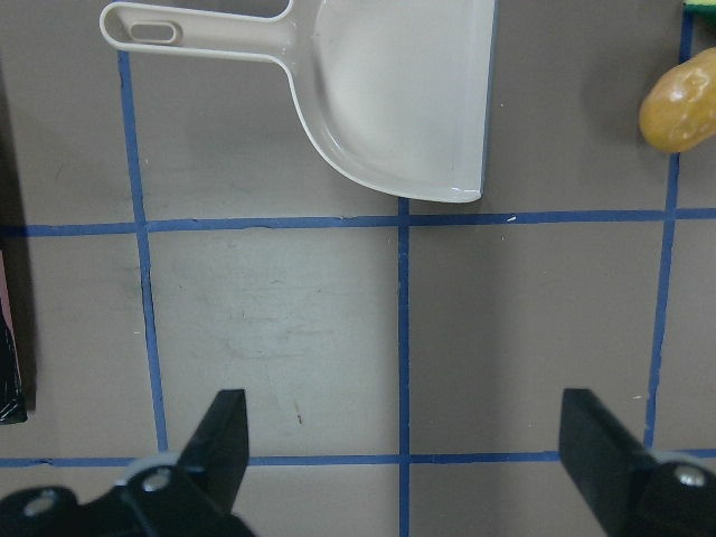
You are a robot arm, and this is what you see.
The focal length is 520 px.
> Need depth of the point at (591, 308) from the camera. Reply in plain English.
About 19.0 inches from the camera.
> What depth would a depth sensor at the camera report for the point at (667, 414)? Reply in plain English.
About 19.7 inches from the camera.
> Quick sanity check: the point at (454, 116) more than 27 inches out from the camera?
No.
> What is the Euclidean distance between the point at (591, 308) and the point at (280, 192)? Reply in plain English.
approx 11.9 inches
> quick q: the point at (670, 421) under 10 inches from the cam?
No.
> camera to the point at (608, 228) distance pls
Reply in plain English.
It's roughly 18.4 inches from the lens.
